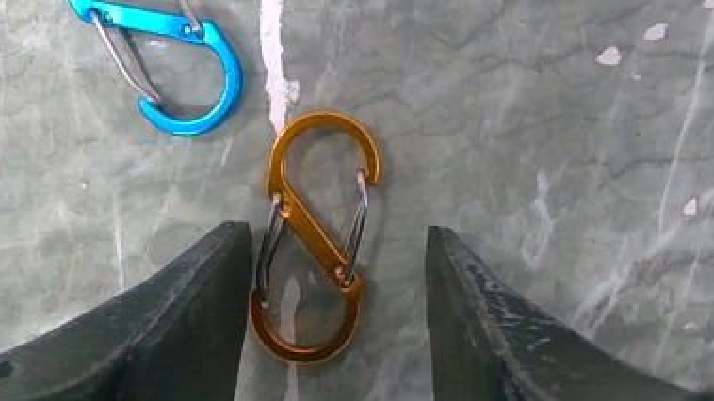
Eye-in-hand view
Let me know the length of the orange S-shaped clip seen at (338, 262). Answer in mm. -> 52
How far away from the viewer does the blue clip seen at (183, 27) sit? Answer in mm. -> 149
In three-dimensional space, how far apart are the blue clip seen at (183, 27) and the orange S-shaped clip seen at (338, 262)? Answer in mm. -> 57
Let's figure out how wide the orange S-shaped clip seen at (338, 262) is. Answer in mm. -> 19
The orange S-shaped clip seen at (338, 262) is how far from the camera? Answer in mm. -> 153
